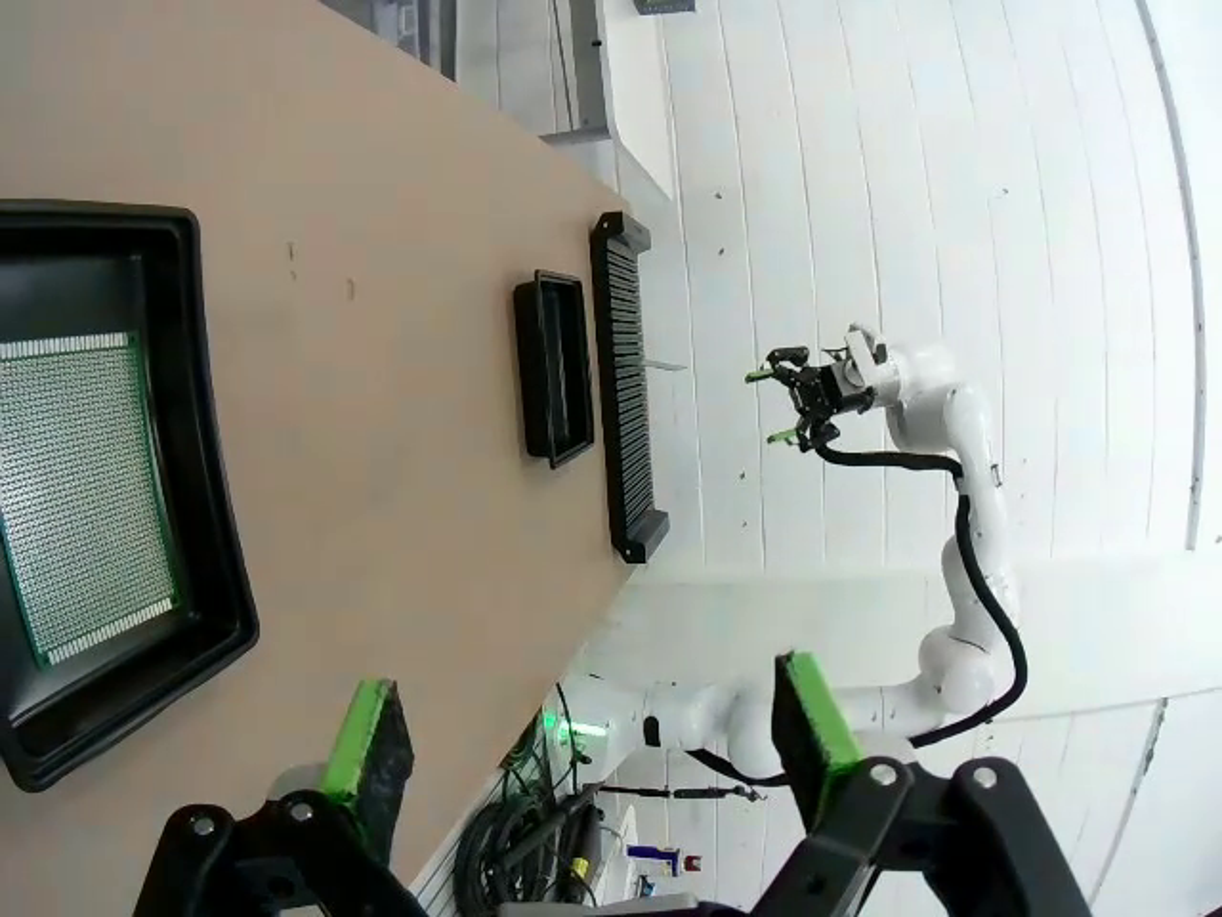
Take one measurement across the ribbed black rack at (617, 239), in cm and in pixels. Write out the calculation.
True size ≈ 47.4 cm
Edges: (618, 212), (640, 563)
Apparent size = √((640 − 618)² + (563 − 212)²) = 352 px
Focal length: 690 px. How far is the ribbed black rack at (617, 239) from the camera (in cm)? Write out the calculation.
Depth = focal length × true size ÷ apparent size = 690 × 47.4 ÷ 352 = 92.9 cm
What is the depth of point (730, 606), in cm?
215.5
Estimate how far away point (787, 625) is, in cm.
211.2
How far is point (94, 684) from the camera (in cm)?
20.5
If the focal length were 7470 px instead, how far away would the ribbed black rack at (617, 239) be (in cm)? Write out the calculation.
Depth = focal length × true size ÷ apparent size = 7470 × 47.4 ÷ 352 = 1005.9 cm
